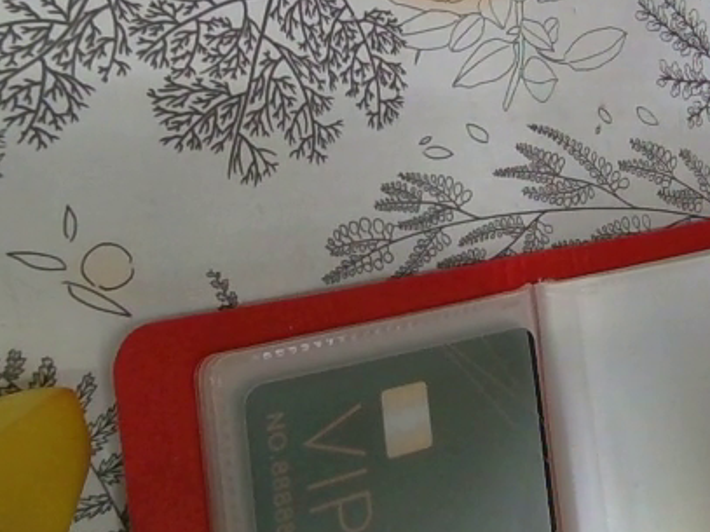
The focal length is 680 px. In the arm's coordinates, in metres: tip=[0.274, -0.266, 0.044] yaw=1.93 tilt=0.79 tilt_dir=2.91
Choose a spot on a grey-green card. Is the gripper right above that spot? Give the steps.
Grey-green card: at (405, 489)
Where the gripper would land: (370, 398)
Offset right in the image ≈ 0.007 m
Offset up in the image ≈ -0.015 m
Image right, in the arm's axes = (cos(yaw), sin(yaw)) = (cos(1.93), sin(1.93)) = (-0.352, 0.936)
Image up, in the arm's axes = (-sin(yaw), cos(yaw)) = (-0.936, -0.352)
Move = offset right × image right + offset up × image up = 0.007 × (-0.352, 0.936) + (-0.015) × (-0.936, -0.352) = (0.012, 0.012) m
New position = tip + move = (0.274, -0.266) + (0.012, 0.012) = (0.286, -0.254) m
Distance to move = √(0.012² + 0.012²) = 0.017 m
Lined up (within 0.02 m)? 0.017 < 0.02, so yes
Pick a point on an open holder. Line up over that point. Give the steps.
Open holder: at (161, 375)
Where the gripper would land: (370, 398)
Offset right in the image ≈ -0.031 m
Offset up in the image ≈ 0.005 m
Image right, in the arm's axes = (cos(yaw), sin(yaw)) = (cos(1.93), sin(1.93)) = (-0.352, 0.936)
Image up, in the arm's axes = (-sin(yaw), cos(yaw)) = (-0.936, -0.352)
Move = offset right × image right + offset up × image up = -0.031 × (-0.352, 0.936) + 0.005 × (-0.936, -0.352) = (0.006, -0.031) m
New position = tip + move = (0.274, -0.266) + (0.006, -0.031) = (0.280, -0.297) m
Distance to move = √(0.006² + (-0.031)²) = 0.032 m
Lined up already (within 0.02 m)? 0.032 ≥ 0.02, so no
